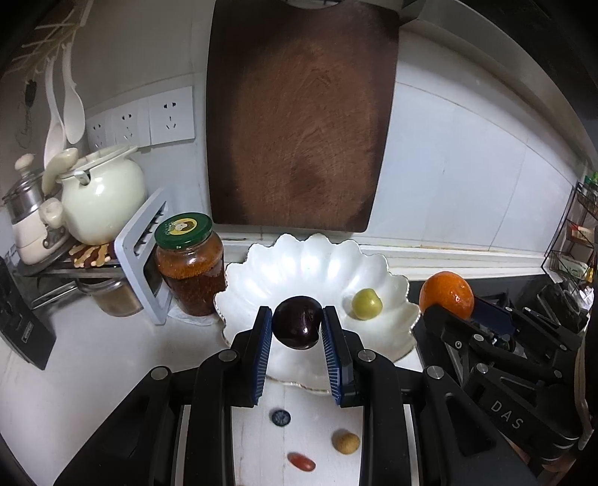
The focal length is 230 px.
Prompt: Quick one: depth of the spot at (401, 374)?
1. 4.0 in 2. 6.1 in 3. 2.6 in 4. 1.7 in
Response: 3

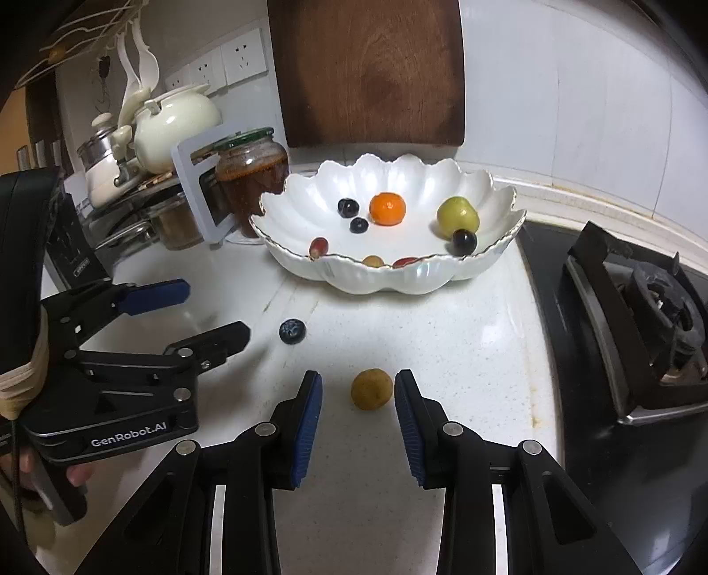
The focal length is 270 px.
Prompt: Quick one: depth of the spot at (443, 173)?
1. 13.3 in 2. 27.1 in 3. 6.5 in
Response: 1

